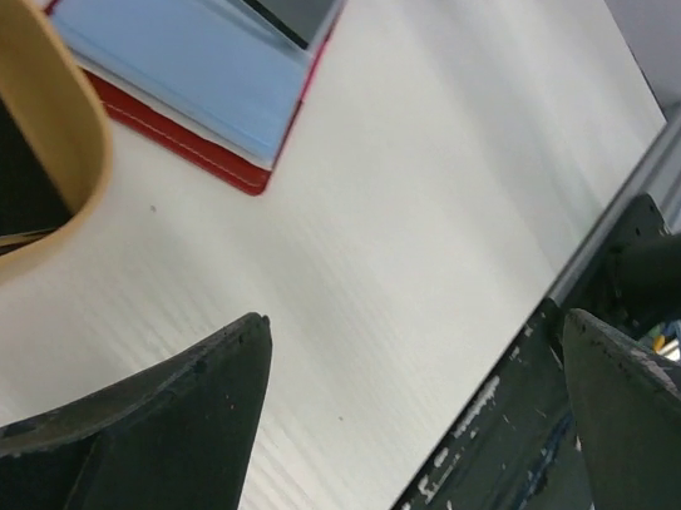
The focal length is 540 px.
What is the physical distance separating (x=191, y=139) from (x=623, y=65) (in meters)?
0.432

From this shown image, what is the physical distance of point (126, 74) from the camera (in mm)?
227

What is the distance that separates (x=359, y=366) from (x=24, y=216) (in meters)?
0.150

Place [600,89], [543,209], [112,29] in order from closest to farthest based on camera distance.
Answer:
[112,29], [543,209], [600,89]

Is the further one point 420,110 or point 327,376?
point 420,110

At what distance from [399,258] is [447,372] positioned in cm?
6.8

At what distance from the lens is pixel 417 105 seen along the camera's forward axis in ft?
1.067

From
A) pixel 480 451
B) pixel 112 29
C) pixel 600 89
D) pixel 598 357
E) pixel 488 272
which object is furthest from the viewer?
pixel 600 89

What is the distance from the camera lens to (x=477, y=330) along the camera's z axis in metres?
0.310

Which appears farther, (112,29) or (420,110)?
(420,110)

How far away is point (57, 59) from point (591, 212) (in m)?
0.355

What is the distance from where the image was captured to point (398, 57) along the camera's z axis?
32.6cm

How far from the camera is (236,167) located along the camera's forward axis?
0.832 feet

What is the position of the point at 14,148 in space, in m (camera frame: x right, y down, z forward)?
(-0.101, -0.034, 0.187)

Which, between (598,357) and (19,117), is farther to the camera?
(19,117)

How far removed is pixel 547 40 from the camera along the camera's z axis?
0.420 m

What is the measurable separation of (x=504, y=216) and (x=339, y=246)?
131 mm

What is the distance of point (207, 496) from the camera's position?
0.350ft

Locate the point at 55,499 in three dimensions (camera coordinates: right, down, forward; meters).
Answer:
(-0.031, 0.027, 0.066)

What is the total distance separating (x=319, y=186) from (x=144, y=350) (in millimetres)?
111

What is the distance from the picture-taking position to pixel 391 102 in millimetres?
315

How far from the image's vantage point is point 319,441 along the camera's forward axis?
245 mm

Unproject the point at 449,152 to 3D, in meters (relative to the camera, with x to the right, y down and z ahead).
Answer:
(0.068, -0.064, 0.330)
